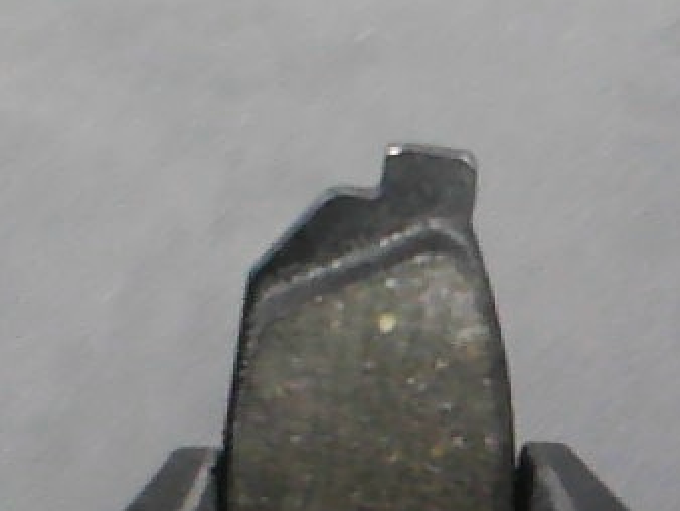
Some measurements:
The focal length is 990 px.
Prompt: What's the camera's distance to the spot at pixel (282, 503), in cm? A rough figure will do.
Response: 11 cm

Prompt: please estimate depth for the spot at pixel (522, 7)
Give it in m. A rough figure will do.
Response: 0.49 m

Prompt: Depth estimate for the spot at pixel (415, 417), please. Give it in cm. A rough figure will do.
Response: 11 cm

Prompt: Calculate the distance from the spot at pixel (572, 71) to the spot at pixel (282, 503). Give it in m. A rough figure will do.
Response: 0.38 m

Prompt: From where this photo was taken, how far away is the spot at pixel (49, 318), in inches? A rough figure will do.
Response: 17 in

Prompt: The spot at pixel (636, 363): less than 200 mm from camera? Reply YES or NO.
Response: NO

